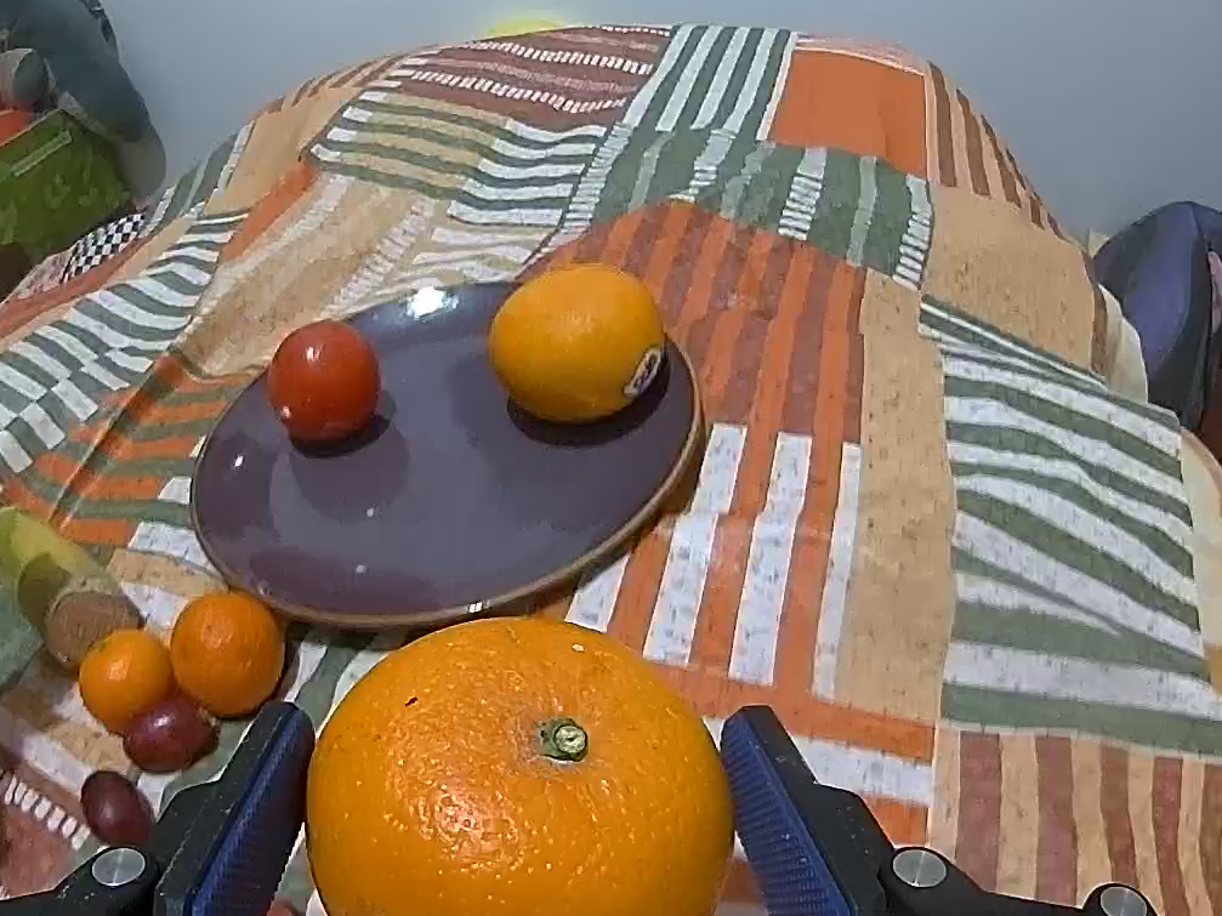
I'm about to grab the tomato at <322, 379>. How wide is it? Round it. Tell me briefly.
Around 4 centimeters, I'd say.
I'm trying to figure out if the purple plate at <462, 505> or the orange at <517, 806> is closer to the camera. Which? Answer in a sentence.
The orange is in front.
